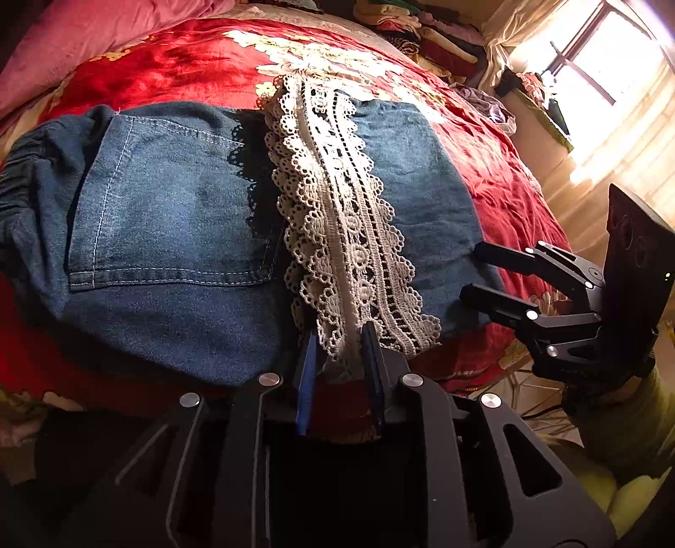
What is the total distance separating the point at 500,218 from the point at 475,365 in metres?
0.18

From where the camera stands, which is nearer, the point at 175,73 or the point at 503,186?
the point at 175,73

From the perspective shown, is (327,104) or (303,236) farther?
(327,104)

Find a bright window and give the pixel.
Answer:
(599, 55)

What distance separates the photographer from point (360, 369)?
11.3 cm

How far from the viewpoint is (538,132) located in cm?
117.1

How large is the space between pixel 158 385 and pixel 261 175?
0.12m

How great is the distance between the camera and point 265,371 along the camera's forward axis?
0.10 metres

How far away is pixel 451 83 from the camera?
1.40 meters

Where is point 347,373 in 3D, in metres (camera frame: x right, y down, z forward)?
(0.005, 0.048, 0.112)

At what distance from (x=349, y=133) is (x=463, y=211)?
0.385ft

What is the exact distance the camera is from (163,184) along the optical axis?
106 millimetres

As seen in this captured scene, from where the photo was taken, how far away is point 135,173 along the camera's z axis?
0.09 meters

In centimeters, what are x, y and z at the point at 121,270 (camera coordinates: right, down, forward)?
(-8.4, 0.0, 7.6)

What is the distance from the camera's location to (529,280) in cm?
24.8

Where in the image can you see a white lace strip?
(338,219)

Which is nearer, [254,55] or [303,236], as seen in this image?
[303,236]

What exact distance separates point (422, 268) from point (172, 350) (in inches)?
5.74

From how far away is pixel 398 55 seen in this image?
0.75 meters
